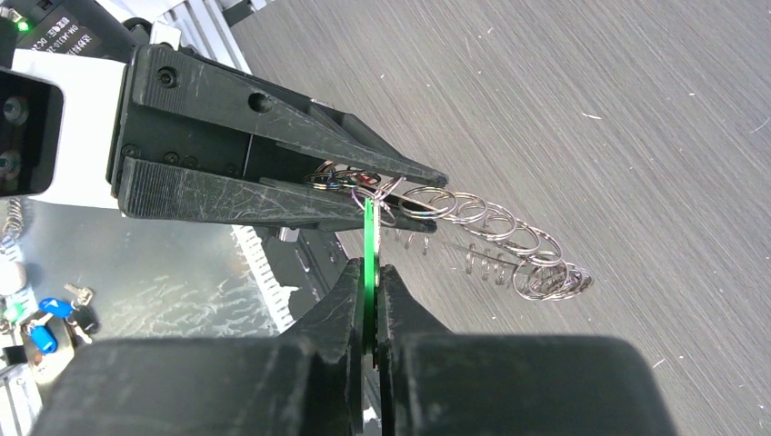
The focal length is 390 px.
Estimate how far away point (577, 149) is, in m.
0.510
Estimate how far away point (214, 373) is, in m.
0.032
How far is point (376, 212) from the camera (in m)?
0.115
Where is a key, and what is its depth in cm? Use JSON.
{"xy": [55, 306], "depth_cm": 57.7}
